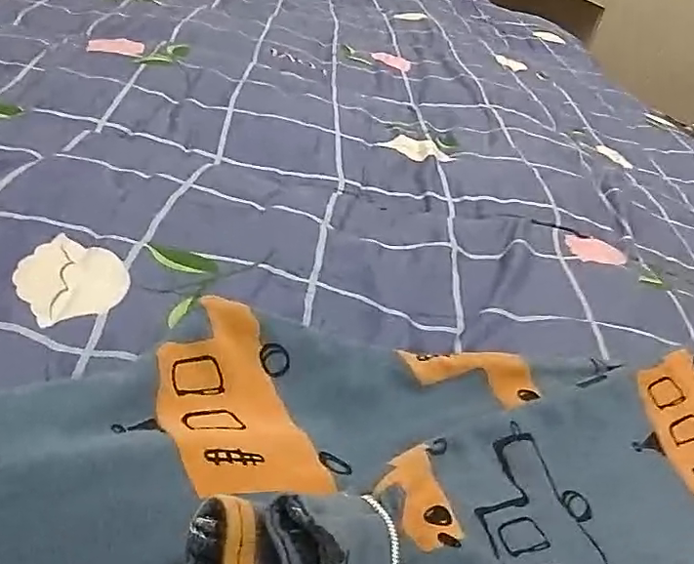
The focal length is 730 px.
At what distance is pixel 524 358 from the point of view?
0.25 meters

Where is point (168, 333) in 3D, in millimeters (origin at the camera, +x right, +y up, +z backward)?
(-57, -16, -227)

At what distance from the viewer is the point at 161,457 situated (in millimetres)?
174

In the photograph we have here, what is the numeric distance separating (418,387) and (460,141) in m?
0.31

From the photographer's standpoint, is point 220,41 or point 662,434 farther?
point 220,41

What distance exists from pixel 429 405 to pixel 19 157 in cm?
21.2

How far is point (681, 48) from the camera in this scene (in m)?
1.71

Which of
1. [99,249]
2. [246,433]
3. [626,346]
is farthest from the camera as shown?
[626,346]

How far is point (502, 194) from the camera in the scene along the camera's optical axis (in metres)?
0.43

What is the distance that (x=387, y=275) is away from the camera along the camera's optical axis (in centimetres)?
31.4

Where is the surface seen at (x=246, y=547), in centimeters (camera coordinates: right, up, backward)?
(-2.1, -5.7, -14.8)

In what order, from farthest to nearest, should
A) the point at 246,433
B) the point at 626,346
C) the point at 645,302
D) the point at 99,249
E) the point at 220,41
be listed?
1. the point at 220,41
2. the point at 645,302
3. the point at 626,346
4. the point at 99,249
5. the point at 246,433

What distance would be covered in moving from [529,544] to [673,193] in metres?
0.52

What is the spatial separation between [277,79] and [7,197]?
0.29 metres

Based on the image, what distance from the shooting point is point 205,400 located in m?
0.20

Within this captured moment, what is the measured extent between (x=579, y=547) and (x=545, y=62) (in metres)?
0.83

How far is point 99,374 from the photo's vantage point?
0.626 ft

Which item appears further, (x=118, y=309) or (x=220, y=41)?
(x=220, y=41)

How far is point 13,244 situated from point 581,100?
2.273 ft

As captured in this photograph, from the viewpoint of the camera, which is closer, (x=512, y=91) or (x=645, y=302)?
(x=645, y=302)

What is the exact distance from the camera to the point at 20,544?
0.14m

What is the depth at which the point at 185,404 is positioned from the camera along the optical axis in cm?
19.6

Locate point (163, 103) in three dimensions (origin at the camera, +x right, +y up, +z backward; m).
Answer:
(-0.104, 0.108, -0.417)
